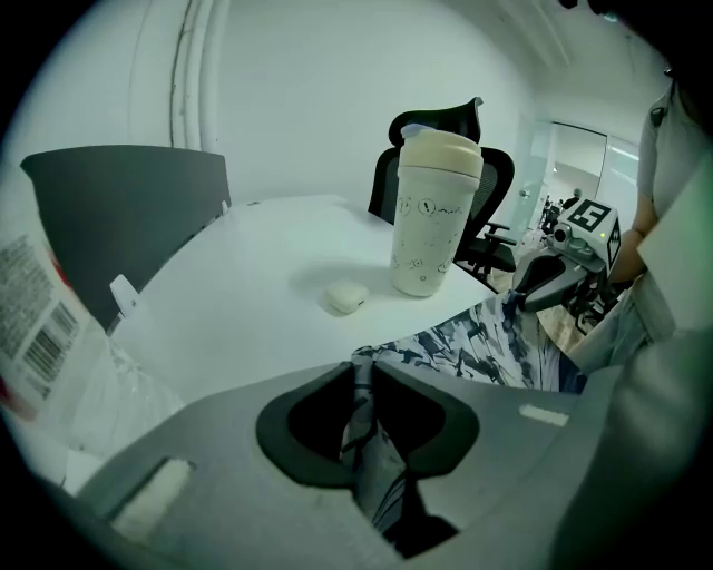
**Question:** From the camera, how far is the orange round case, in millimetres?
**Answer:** Can't see any orange round case.

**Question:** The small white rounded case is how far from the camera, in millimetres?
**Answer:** 187

